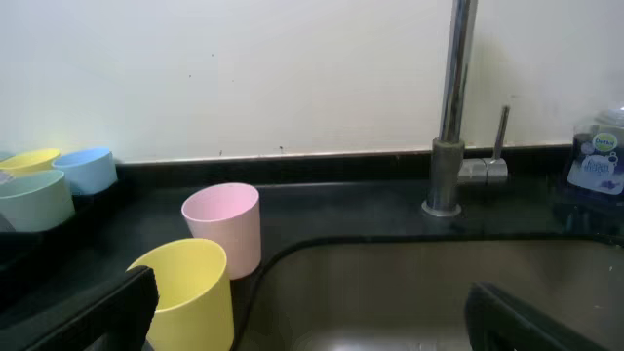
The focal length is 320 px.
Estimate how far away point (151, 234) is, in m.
0.432
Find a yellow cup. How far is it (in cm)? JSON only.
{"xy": [191, 326], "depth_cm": 20.8}
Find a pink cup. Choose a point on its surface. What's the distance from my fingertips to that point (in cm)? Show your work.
Where the fingertips would meet: at (311, 291), depth ≈ 9.7 cm
Pink cup: at (221, 208), depth ≈ 35.0 cm
Ahead = object depth − fingertip depth = 35.0 − 9.7 = 25.3 cm
Right of the fingertips ≈ -9.7 cm
Down from the fingertips ≈ -0.2 cm
Distance = √(ahead² + right² + down²) = √(25.3² + (-9.7)² + (-0.2)²) = 27.1 cm
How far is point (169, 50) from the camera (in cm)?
45.9
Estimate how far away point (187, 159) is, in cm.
53.4
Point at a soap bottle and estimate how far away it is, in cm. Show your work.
Pixel: (595, 175)
Opposite edges: (593, 117), (593, 199)
Apparent span = 199 − 117 = 82 px
True span ≈ 10.8 cm
Distance = focal length × true span / apparent span = 320 × 10.8 / 82 = 42.1 cm
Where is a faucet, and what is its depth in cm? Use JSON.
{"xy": [455, 171], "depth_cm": 39.7}
